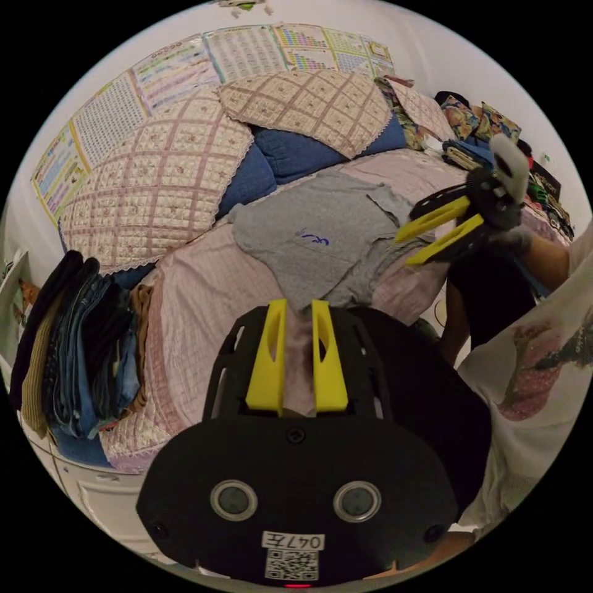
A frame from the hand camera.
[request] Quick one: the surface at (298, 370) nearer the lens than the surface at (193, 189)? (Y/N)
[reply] Y
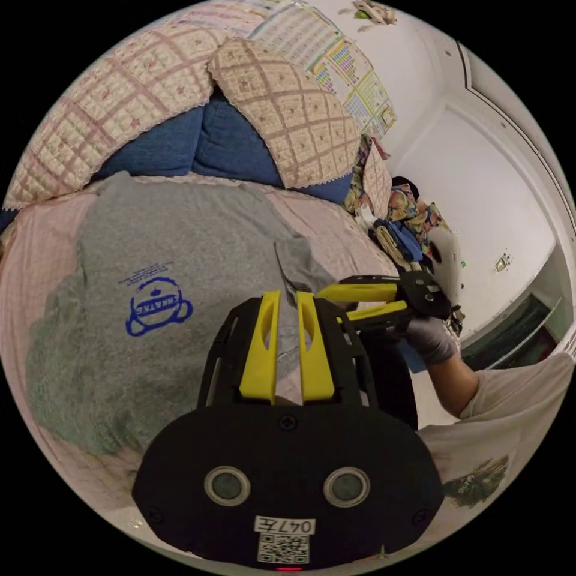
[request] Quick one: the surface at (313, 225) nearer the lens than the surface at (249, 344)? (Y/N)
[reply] N
